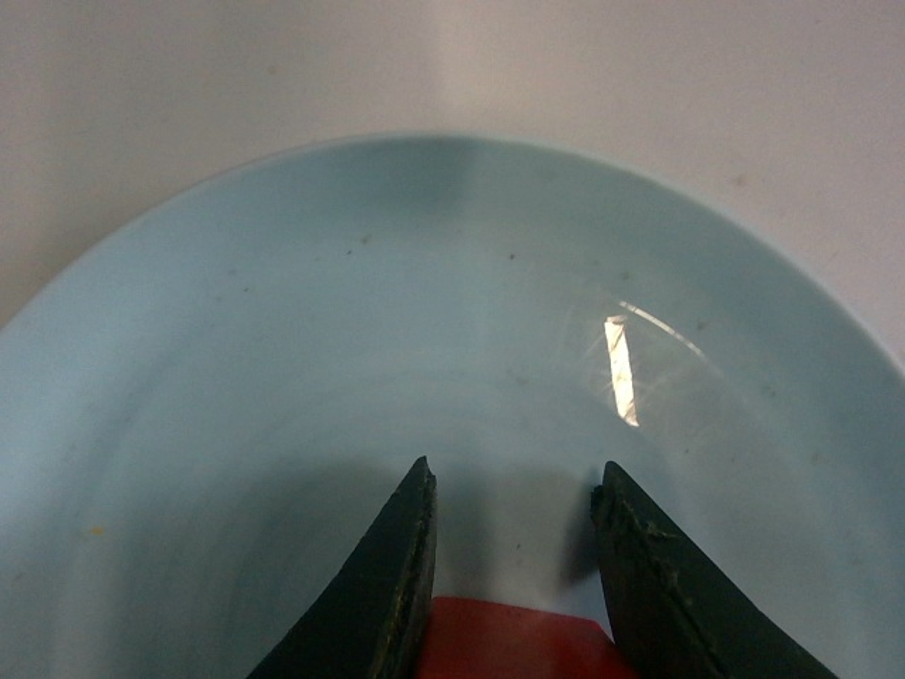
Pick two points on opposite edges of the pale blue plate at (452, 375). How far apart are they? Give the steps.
True size: about 8.4 cm
Opposite edges: (452, 139), (452, 594)
Size in pixels = 594 - 139 = 455 px
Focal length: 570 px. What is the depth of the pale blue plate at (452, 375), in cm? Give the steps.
Depth = focal length * true size / size in pixels = 570 * 8.4 / 455 = 10.5 cm
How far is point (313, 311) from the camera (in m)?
0.11
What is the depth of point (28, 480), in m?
0.10
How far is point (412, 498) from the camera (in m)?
0.08
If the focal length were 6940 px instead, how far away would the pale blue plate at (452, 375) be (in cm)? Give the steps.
Depth = focal length * true size / size in pixels = 6940 * 8.4 / 455 = 128.1 cm
